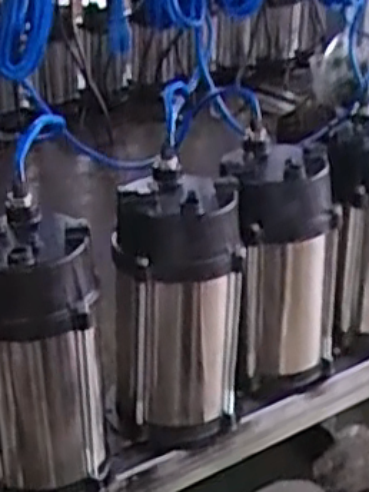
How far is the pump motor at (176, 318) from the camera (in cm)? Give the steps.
Edge pixels: (176, 156), (176, 446)
Real span ≈ 29.1 cm
Apparent span = 446 - 156 = 290 px
Focal length ≈ 850 px
Distance from the camera = focal length · real span / apparent span = 850 · 29.1 / 290 = 85.3 cm
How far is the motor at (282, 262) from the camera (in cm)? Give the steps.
Edge pixels: (260, 126), (285, 392)
Real span ≈ 29.1 cm
Apparent span = √((285 - 260)² + (392 - 126)²) = 267 px
Distance from the camera = focal length · real span / apparent span = 850 · 29.1 / 267 = 92.6 cm
